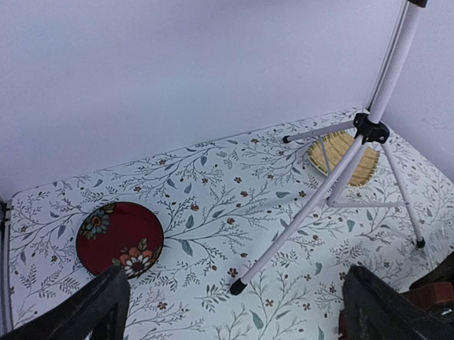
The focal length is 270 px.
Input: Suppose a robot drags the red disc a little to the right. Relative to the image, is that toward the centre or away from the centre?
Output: toward the centre
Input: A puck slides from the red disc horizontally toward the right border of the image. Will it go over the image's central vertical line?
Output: yes
